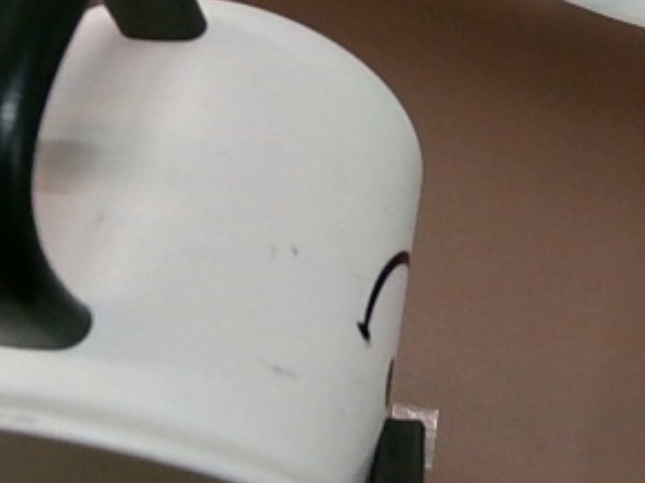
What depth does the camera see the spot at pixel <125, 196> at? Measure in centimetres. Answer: 13.1 centimetres
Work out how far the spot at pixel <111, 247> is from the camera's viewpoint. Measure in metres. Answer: 0.128 metres
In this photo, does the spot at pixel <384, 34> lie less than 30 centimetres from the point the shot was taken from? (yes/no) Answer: No
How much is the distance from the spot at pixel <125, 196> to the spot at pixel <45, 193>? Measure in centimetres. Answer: 1.2 centimetres
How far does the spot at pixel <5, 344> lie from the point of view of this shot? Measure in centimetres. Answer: 12.0 centimetres
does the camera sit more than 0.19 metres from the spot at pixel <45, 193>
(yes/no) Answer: No
